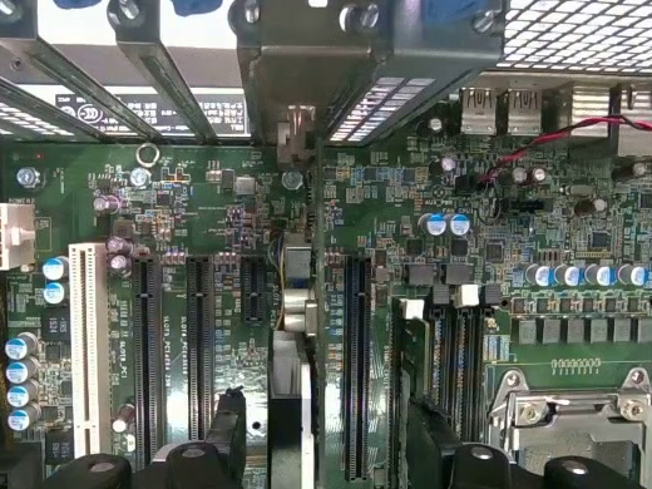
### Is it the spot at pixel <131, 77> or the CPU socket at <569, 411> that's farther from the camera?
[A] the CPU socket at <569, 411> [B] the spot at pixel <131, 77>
A

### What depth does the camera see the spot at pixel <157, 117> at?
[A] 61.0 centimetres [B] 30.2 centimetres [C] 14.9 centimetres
C

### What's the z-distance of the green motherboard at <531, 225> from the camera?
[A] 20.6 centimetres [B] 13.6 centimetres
A

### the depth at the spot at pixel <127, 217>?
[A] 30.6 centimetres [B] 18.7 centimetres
B

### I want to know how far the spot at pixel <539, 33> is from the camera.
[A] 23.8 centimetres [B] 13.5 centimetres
B

